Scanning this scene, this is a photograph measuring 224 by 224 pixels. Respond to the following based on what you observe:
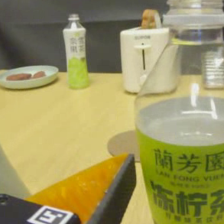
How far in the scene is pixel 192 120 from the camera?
0.365 feet

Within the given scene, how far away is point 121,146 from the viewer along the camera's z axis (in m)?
0.355

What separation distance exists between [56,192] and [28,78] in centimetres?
69.3

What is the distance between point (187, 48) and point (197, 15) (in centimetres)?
2.1

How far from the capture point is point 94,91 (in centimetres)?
62.9

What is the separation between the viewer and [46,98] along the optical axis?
594 mm

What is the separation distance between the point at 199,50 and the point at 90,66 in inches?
32.38

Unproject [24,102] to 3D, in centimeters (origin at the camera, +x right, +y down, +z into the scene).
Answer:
(-21.2, -1.3, 56.2)

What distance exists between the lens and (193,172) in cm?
11.5

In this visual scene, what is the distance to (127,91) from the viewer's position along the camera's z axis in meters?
0.593

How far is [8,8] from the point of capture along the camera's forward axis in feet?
3.046

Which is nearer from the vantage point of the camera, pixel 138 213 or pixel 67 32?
pixel 138 213

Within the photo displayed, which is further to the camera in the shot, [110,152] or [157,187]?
[110,152]

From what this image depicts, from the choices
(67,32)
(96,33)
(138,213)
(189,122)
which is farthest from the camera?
(96,33)

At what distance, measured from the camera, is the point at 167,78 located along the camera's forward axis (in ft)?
0.402

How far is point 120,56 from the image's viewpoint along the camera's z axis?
867 mm

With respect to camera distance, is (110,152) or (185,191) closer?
(185,191)

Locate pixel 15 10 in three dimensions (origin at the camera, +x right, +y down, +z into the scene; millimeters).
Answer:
(-451, -447, 922)

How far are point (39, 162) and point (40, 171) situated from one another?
24 millimetres

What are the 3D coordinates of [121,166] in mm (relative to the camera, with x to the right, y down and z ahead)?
(4, 38, 147)

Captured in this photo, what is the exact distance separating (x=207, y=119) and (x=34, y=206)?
0.307 feet

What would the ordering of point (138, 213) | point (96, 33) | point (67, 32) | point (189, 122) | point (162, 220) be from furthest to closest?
1. point (96, 33)
2. point (67, 32)
3. point (138, 213)
4. point (162, 220)
5. point (189, 122)

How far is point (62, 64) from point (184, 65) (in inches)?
34.51
